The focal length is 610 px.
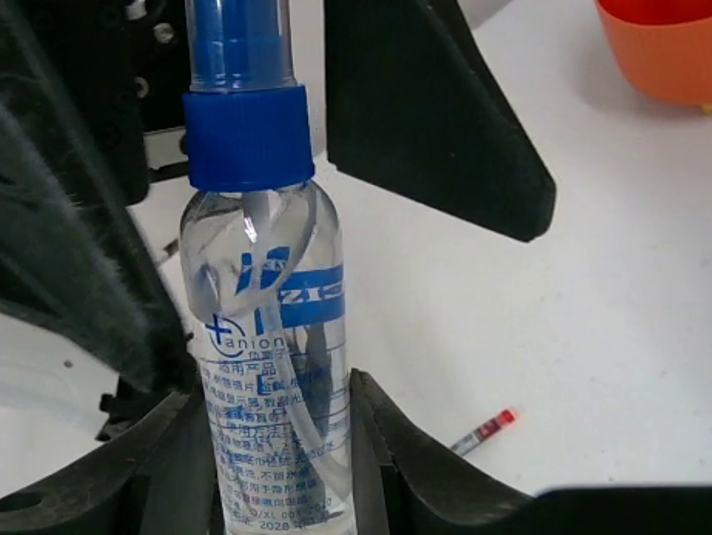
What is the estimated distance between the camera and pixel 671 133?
1.554 ft

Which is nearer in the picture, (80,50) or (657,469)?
(80,50)

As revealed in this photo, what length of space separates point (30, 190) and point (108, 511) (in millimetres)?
53

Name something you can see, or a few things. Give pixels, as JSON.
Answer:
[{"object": "clear blue-capped bottle", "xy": [270, 349]}]

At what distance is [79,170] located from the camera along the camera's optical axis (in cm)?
8.6

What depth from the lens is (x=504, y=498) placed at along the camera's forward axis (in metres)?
0.073

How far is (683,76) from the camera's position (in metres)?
0.434

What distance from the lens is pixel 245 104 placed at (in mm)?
101

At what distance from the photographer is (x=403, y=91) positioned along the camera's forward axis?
153 millimetres

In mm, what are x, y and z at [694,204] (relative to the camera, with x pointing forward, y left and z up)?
(435, -230, 42)

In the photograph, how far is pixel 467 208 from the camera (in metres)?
0.149

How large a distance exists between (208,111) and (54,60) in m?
0.053

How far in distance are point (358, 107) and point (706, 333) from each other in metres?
0.318

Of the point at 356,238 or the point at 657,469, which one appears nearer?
the point at 657,469

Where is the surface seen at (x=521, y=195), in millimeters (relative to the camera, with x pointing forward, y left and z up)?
(136, -36, 15)

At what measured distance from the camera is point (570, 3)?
60.3 centimetres

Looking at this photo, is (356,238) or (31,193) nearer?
(31,193)

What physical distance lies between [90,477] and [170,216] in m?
0.709
